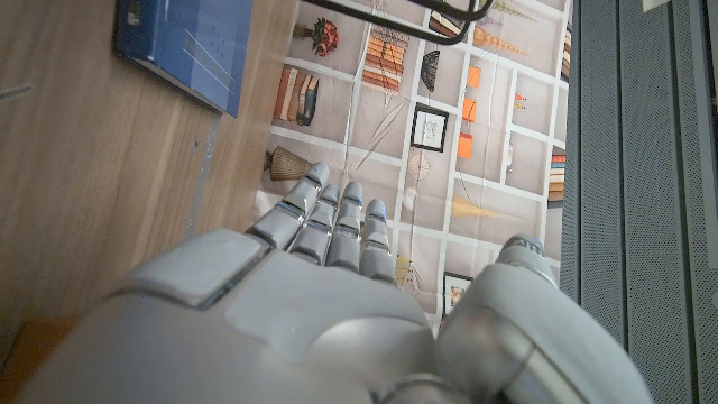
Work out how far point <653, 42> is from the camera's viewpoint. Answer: Roughly 115.8 cm from the viewpoint.
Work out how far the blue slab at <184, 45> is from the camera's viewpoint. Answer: Roughly 19.2 cm from the viewpoint.
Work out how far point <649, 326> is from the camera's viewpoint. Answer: Roughly 102.7 cm from the viewpoint.
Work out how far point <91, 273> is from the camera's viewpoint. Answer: Roughly 17.2 cm from the viewpoint.
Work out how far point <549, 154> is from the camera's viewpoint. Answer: Roughly 75.0 cm from the viewpoint.
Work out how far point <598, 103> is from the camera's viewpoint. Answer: Roughly 134.4 cm from the viewpoint.
